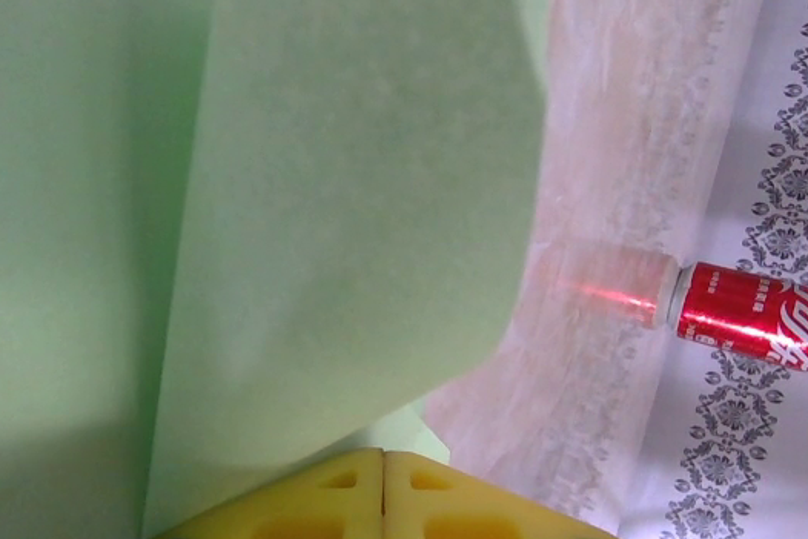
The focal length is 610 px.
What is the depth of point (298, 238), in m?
0.061
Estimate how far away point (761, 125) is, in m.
0.600
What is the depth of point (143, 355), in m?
0.059
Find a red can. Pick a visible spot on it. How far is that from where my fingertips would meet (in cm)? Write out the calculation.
Where the fingertips would meet: pixel (383, 480), depth: about 9.4 cm
Red can: pixel (782, 323), depth: about 44.7 cm
Ahead = object depth - fingertip depth = 44.7 - 9.4 = 35.3 cm
Right of the fingertips: about 30.1 cm
Down from the fingertips: about 1.3 cm
Straight-line distance = sqrt(ahead^2 + right^2 + down^2) = sqrt(35.3^2 + 30.1^2 + 1.3^2) = 46.4 cm
